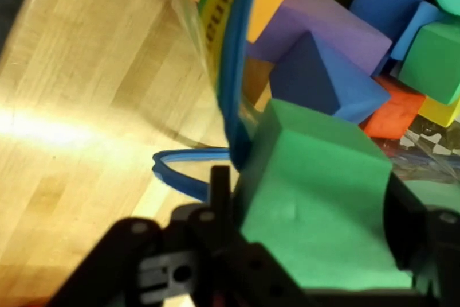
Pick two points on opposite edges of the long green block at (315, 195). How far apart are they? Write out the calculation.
Actual span ≈ 4.6 cm
Edge pixels: (241, 194), (383, 196)
Span in the image = sqrt((383 - 241)^2 + (196 - 194)^2) = 142 px
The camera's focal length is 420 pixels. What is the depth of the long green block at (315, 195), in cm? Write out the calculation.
Distance = focal length * actual span / span in the image = 420 * 4.6 / 142 = 13.6 cm
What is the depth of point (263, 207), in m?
0.133
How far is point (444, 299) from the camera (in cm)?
8.3
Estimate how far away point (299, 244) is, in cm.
13.6
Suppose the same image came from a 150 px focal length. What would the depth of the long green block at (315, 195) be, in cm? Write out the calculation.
Distance = focal length * actual span / span in the image = 150 * 4.6 / 142 = 4.9 cm
